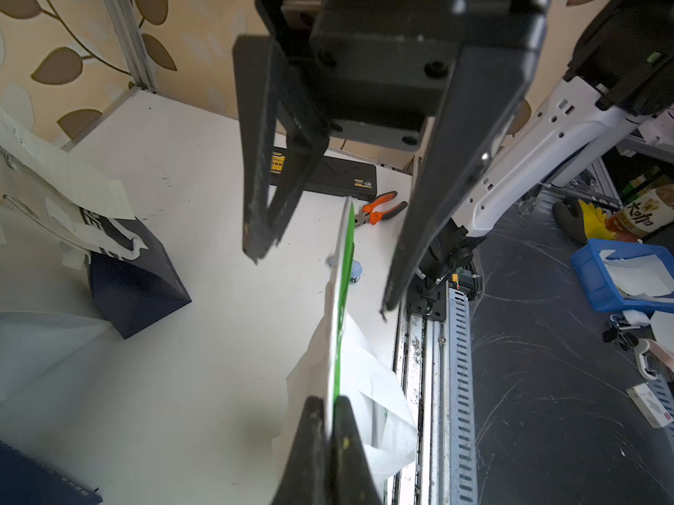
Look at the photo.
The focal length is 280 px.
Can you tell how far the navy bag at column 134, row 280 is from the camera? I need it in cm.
35.8 cm
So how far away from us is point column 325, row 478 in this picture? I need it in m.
0.071 m
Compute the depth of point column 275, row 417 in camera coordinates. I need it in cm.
38.5 cm
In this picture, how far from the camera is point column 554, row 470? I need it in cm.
41.5 cm
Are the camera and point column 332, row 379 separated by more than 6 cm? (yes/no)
yes
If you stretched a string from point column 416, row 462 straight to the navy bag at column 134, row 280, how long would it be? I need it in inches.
17.3 in
